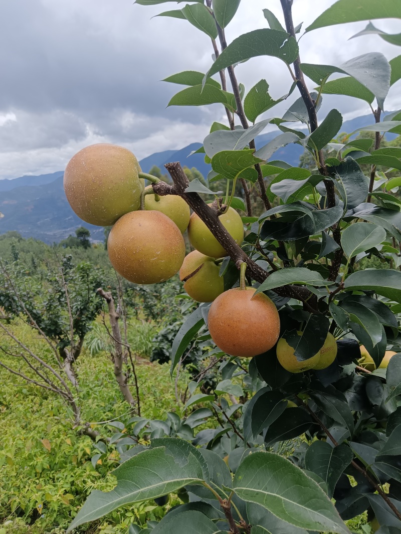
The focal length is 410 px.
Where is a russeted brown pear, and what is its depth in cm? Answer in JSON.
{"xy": [103, 183], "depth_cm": 43.3}
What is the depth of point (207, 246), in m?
0.493
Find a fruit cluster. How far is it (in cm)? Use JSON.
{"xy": [165, 252], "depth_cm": 44.2}
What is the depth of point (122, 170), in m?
0.443
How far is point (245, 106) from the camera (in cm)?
48.8
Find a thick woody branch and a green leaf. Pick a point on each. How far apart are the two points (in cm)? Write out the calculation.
Thick woody branch: pixel (221, 230), depth ≈ 44.8 cm
Green leaf: pixel (256, 48), depth ≈ 38.3 cm
Offset in the image plane ≈ 16.5 cm
Depth offset = 44.8 − 38.3 = 6.5 cm
Straight-line distance = √(offset in the image plane² + depth offset²) = √(16.5² + 6.5²) = 17.7 cm
